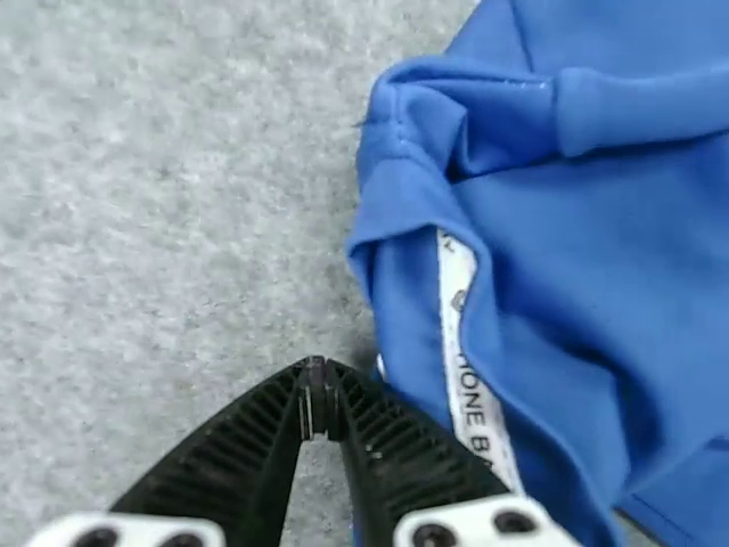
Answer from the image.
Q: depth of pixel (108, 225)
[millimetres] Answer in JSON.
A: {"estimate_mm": 159}
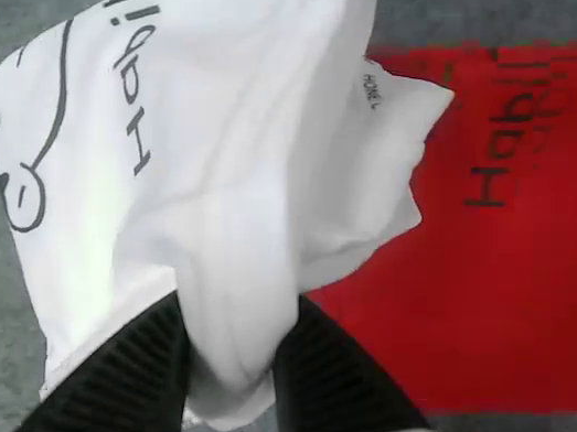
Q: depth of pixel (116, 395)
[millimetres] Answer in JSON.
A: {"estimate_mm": 88}
